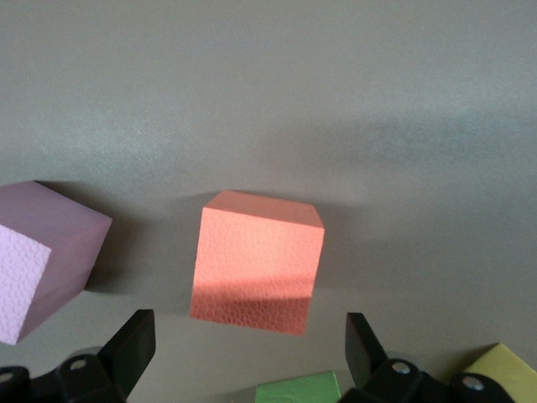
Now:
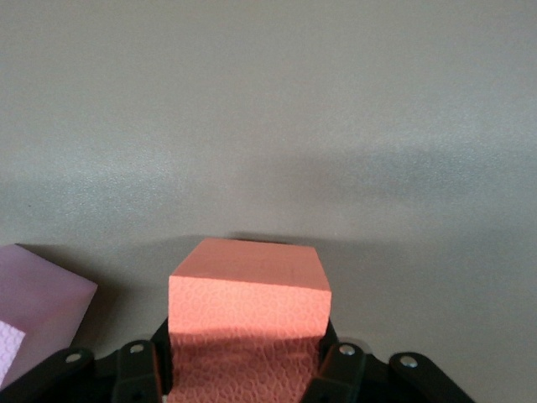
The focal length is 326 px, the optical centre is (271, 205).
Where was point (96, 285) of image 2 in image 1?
[110, 219]
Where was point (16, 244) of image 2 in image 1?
[34, 181]
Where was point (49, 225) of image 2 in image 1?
[63, 162]
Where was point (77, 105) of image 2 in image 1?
[84, 44]
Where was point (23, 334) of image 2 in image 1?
[49, 250]
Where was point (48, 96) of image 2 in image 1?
[55, 35]
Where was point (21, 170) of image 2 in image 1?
[34, 109]
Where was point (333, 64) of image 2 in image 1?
out of view
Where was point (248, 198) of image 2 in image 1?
[251, 136]
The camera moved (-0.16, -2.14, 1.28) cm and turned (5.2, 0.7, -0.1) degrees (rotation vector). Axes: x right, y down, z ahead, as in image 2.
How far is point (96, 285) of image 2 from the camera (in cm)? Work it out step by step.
Same point in image 1: (110, 219)
Lens distortion: small
With the camera's turn undone = (110, 219) rotated by (-5.2, -0.7, 0.1) degrees = (104, 249)
Parallax in y = 249 − 285 = -36 px
Pixels from centre = 249 − 205 = 44 px
Depth = (focal length × move down − pixels from centre × move ahead) ÷ parallax = (326 × (-2.14) − 44 × 1.28) ÷ (-36) = (-697.64 − 56.32) ÷ (-36) = -753.96 ÷ (-36) = 20.9 cm
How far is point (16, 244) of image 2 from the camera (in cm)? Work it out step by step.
Same point in image 1: (34, 181)
Lens distortion: small
With the camera's turn undone = (34, 181) rotated by (-5.2, -0.7, 0.1) degrees = (29, 210)
Parallax in y = 210 − 244 = -34 px
Pixels from centre = 210 − 205 = 5 px
Depth = (focal length × move down − pixels from centre × move ahead) ÷ parallax = (326 × (-2.14) − 5 × 1.28) ÷ (-34) = (-697.64 − 6.4) ÷ (-34) = -704.04 ÷ (-34) = 20.7 cm
